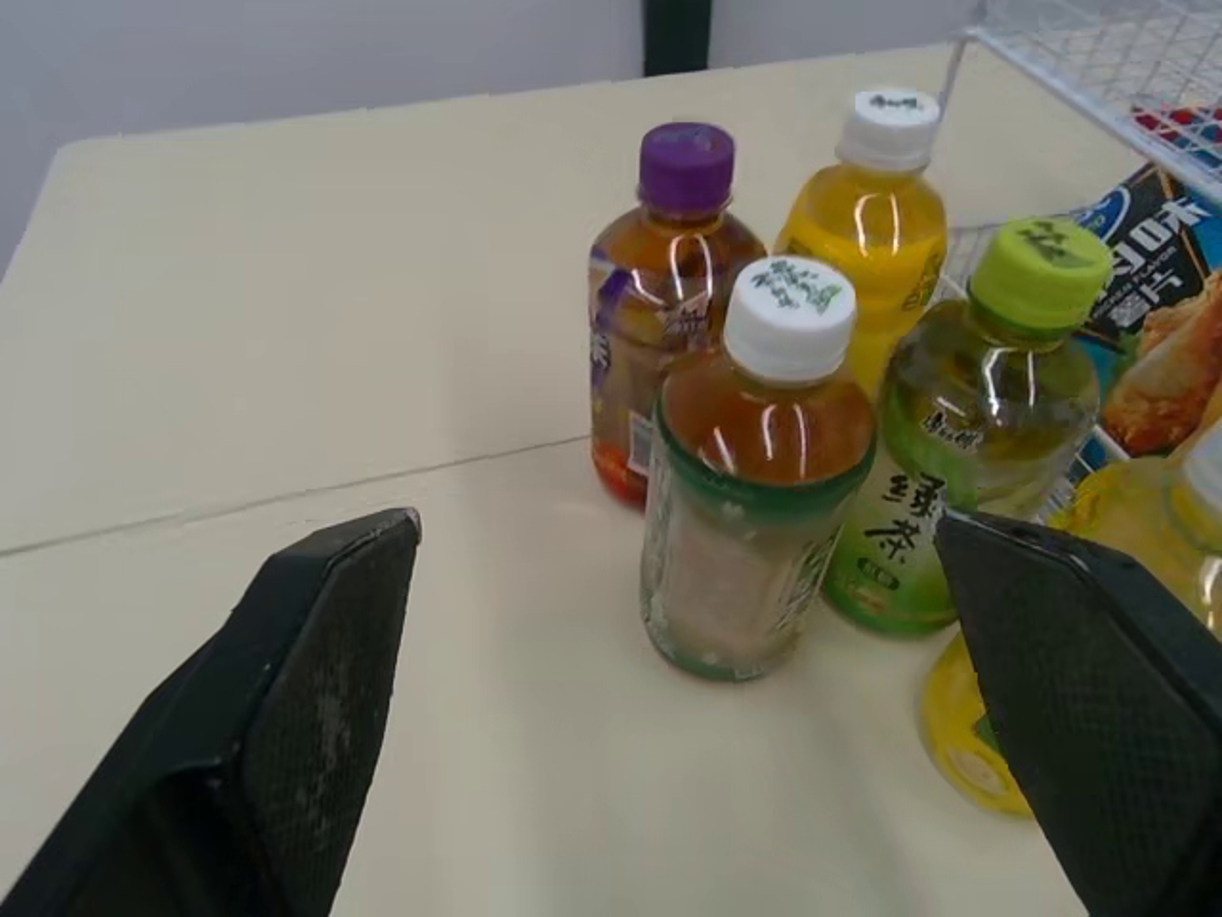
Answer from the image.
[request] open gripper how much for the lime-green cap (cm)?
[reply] roughly 2.8 cm
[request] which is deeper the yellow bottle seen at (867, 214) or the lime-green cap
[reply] the yellow bottle
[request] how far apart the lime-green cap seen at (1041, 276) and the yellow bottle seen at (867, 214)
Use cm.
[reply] roughly 7.8 cm
